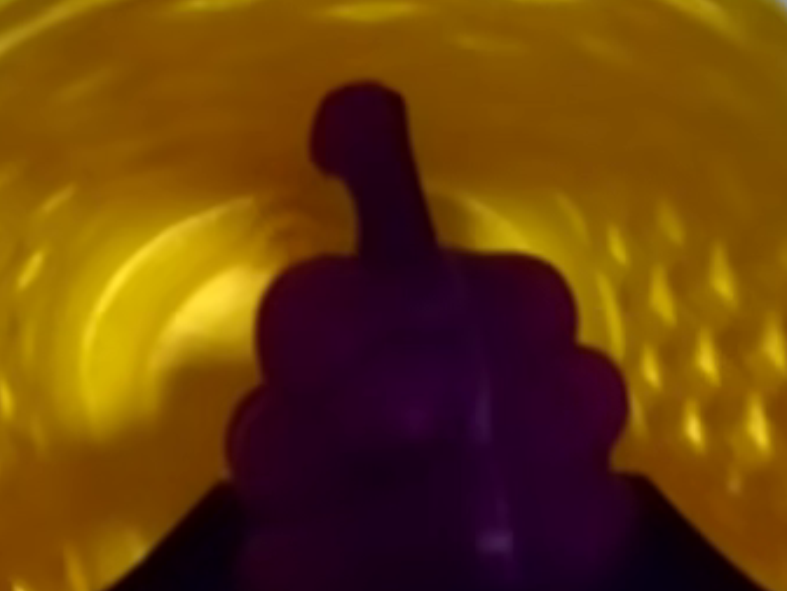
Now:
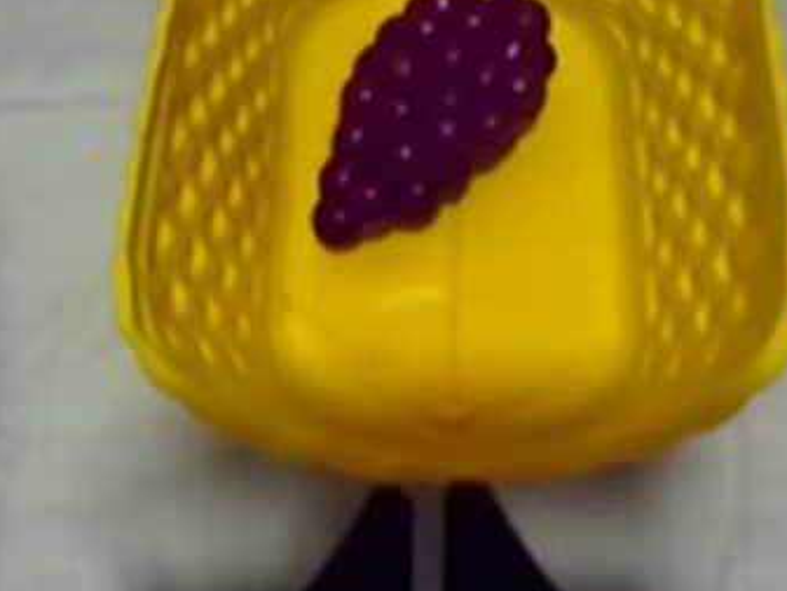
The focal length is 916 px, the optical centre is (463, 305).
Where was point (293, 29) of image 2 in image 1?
[47, 341]
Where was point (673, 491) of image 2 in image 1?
out of view
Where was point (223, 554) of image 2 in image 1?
out of view
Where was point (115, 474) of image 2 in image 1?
out of view
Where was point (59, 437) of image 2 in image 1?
out of view
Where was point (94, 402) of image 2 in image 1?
out of view
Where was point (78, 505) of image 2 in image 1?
out of view
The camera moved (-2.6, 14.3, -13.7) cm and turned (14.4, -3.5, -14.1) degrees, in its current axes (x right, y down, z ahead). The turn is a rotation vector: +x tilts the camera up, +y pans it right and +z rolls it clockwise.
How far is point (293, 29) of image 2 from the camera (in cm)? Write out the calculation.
In image 1: (47, 341)
Lens distortion: too large to triangulate
Estimated depth ≈ 34.0 cm
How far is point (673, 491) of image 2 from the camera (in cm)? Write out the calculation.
In image 1: out of view, so can't triangulate
Estimated depth ≈ 31.3 cm
